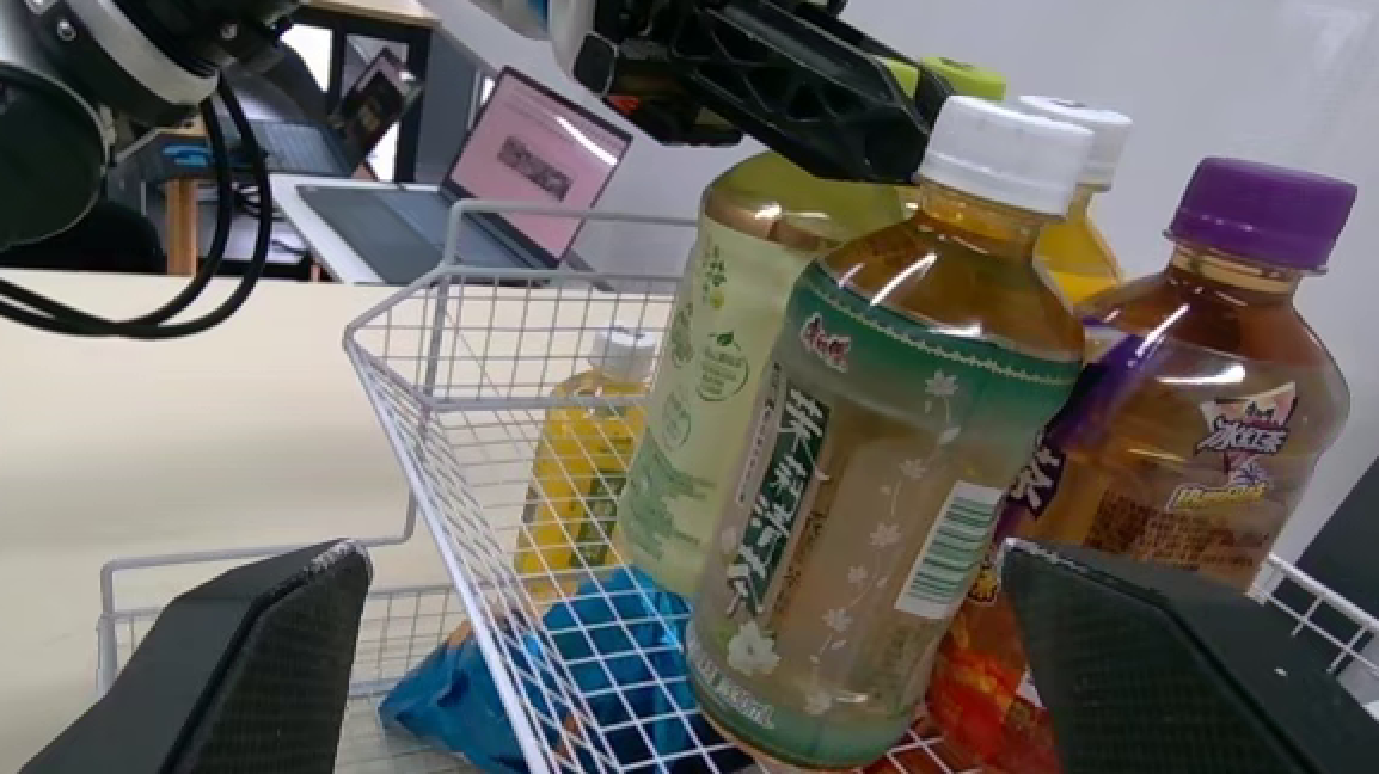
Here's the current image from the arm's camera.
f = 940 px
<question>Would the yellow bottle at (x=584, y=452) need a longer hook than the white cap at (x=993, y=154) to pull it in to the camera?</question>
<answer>Yes</answer>
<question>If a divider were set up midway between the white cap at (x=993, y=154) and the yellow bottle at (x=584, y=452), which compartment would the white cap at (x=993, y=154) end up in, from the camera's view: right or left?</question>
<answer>Right</answer>
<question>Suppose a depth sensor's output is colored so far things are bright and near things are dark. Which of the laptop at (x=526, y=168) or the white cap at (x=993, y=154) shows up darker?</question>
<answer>The white cap</answer>
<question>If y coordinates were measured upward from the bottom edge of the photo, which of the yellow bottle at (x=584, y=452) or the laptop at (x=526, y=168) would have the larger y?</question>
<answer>The laptop</answer>
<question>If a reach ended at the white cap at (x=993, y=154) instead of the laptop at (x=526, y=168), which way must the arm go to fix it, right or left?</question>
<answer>Left</answer>
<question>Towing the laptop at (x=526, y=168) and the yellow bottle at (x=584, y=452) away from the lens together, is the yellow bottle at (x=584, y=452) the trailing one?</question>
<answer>Yes</answer>
